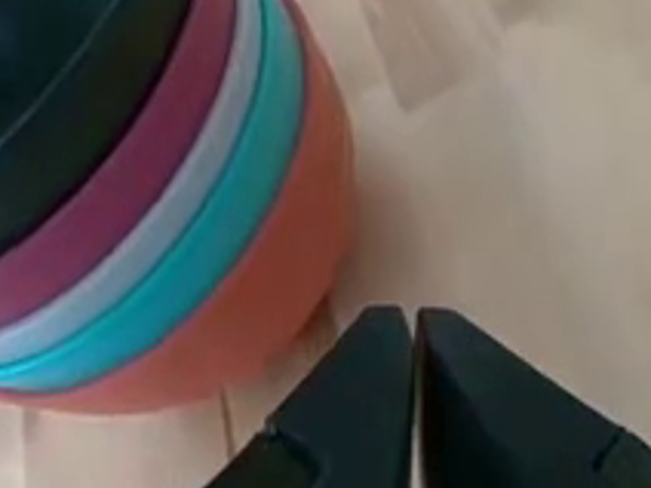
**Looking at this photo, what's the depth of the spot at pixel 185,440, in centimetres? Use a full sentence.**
From the lens, the spot at pixel 185,440 is about 32.6 cm away.

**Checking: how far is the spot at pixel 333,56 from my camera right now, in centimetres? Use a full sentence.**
The spot at pixel 333,56 lies at roughly 36.9 cm from the camera.

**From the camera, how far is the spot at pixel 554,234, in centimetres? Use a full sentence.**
The spot at pixel 554,234 appears at a camera distance of 28.8 cm.

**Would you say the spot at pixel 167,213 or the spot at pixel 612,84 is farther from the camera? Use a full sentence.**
Of the spot at pixel 167,213 and the spot at pixel 612,84, the camera is farther from the spot at pixel 612,84.

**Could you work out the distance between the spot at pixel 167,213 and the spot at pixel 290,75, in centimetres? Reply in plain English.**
Straight-line distance, the spot at pixel 167,213 to the spot at pixel 290,75: 5.1 cm.

